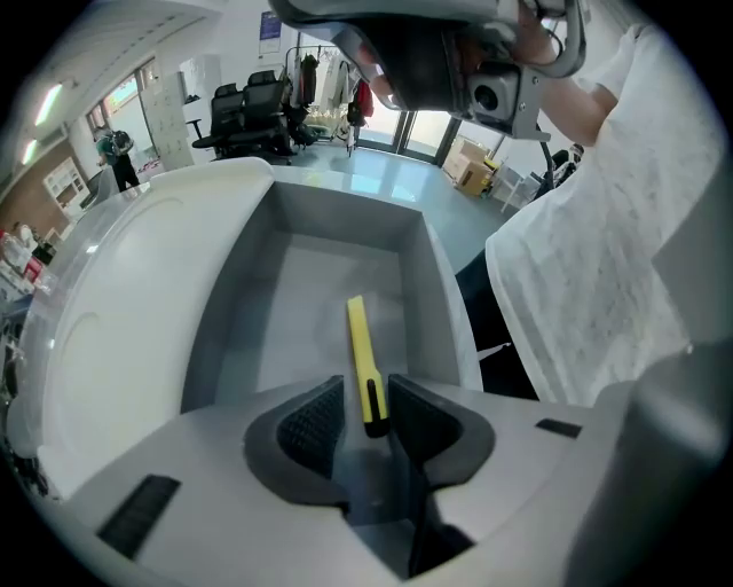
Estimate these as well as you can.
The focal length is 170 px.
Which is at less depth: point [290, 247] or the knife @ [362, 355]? The knife @ [362, 355]
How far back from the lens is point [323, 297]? 13.9 cm
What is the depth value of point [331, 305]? 13.8 cm
